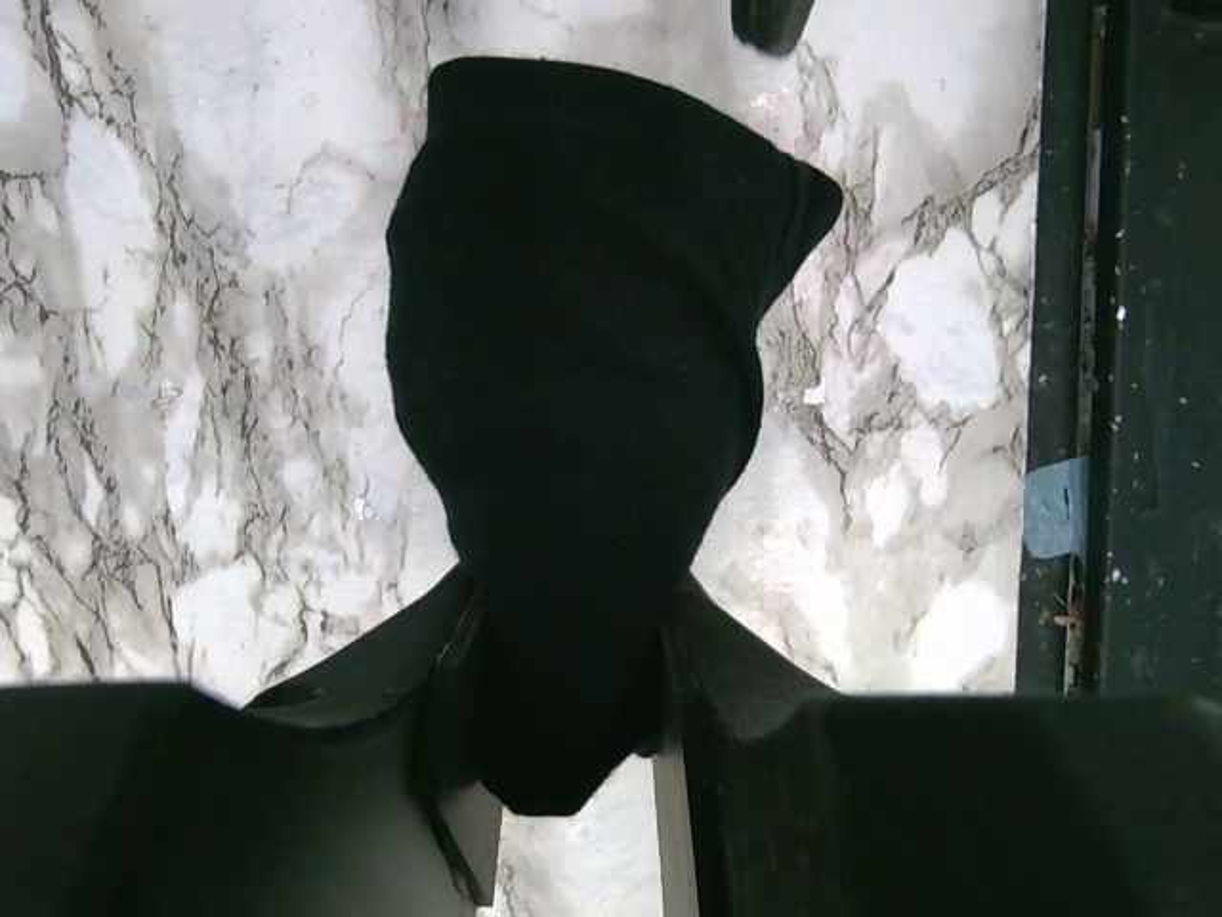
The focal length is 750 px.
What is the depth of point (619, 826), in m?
0.245
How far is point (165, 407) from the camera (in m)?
0.228
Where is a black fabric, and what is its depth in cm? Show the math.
Pixel: (596, 237)
Opposite edges: (392, 377), (721, 496)
Apparent size = √((721 − 392)² + (496 − 377)²) = 350 px
True size ≈ 5.1 cm
Distance = focal length × true size / apparent size = 750 × 5.1 / 350 = 10.9 cm
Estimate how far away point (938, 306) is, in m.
0.241
